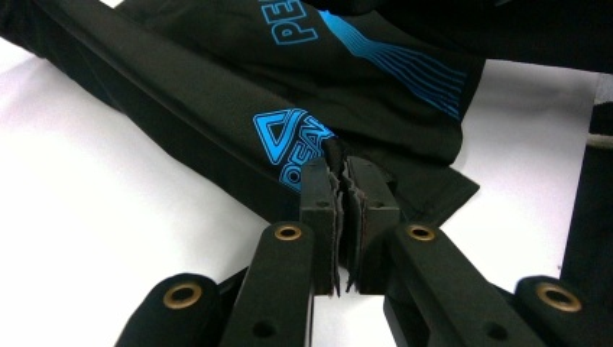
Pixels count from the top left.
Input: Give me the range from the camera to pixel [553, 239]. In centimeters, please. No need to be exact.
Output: 20 cm.
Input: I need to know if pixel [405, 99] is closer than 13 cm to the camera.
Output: No.
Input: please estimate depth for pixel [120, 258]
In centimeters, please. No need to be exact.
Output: 18 cm.
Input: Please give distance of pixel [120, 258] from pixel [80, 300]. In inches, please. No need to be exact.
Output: 1 in.
